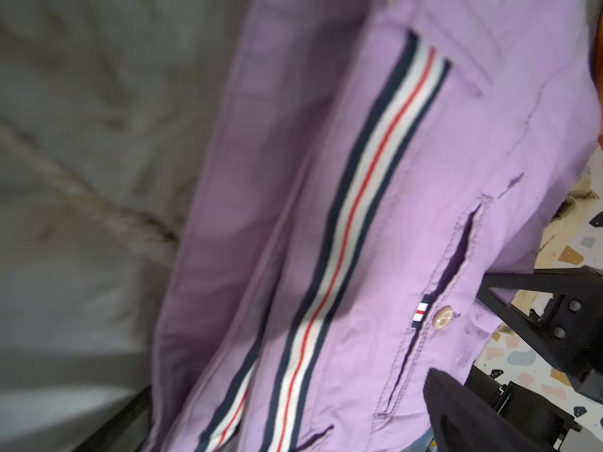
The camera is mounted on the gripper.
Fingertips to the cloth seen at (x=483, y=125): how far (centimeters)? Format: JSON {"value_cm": 10.9}
